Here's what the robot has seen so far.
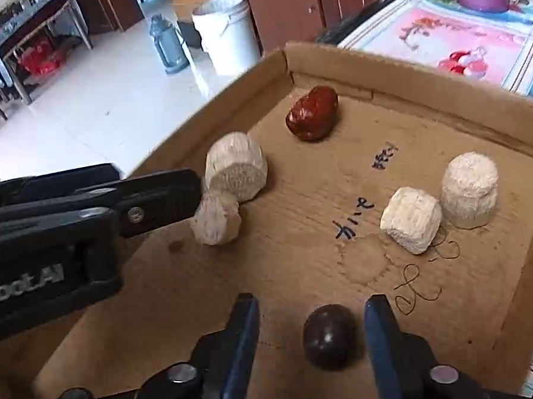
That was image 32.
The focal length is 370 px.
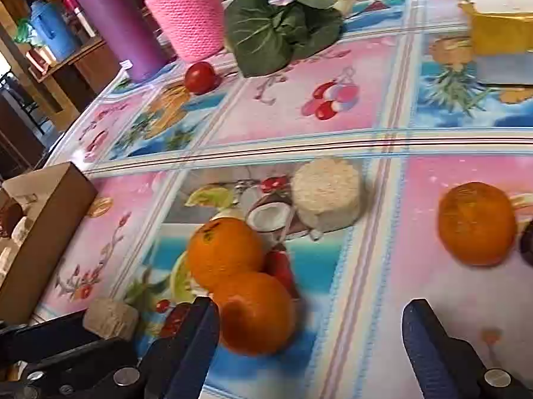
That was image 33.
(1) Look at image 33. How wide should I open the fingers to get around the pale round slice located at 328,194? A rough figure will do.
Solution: Around 31 millimeters across.
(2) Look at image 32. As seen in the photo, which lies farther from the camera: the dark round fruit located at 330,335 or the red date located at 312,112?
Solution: The red date is the farther one.
